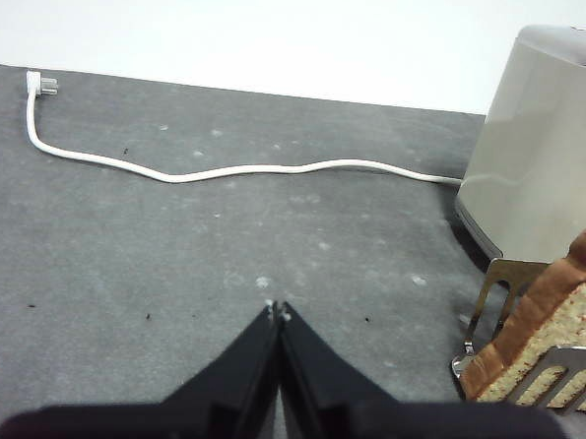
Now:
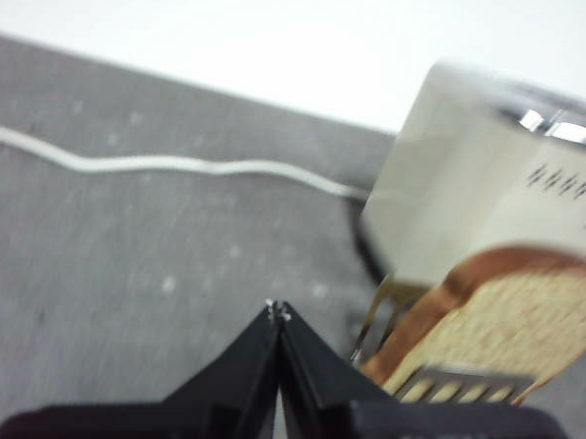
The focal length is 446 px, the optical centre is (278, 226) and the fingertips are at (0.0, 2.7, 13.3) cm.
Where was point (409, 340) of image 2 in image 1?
[532, 320]
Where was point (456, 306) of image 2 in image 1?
out of view
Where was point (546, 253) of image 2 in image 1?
out of view
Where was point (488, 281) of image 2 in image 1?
out of view
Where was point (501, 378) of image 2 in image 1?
out of view
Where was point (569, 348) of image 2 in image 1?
out of view
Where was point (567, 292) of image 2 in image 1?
out of view
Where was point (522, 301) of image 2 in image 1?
out of view
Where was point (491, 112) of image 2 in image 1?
out of view
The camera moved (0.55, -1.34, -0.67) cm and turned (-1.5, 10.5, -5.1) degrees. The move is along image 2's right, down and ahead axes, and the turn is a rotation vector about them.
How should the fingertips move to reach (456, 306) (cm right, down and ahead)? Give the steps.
In image 1: out of view, so can't triangulate
Depth ≈ 21.1 cm
Right of the camera = (x - centre x) · depth / focal length = (456 - 278) · 21.1 / 446 = 8.4 cm
Down from the camera = (y - centre y) · depth / focal length = (306 - 226) · 21.1 / 446 = 3.8 cm
Offset = (right, down, depth) - fingertips = (8.4, 3.8, 21.1) - (0.0, 2.7, 13.3) = (8.4, 1.1, 7.8) cm
Between the fingers? no
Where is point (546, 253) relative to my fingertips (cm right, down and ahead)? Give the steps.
In image 1: out of view, so can't triangulate
Depth ≈ 20.7 cm
Right of the camera = (x - centre x) · depth / focal length = (546 - 278) · 20.7 / 446 = 12.4 cm
Down from the camera = (y - centre y) · depth / focal length = (253 - 226) · 20.7 / 446 = 1.3 cm
Offset = (right, down, depth) - fingertips = (12.4, 1.3, 20.7) - (0.0, 2.7, 13.3) = (12.4, -1.4, 7.4) cm
Between the fingers? no
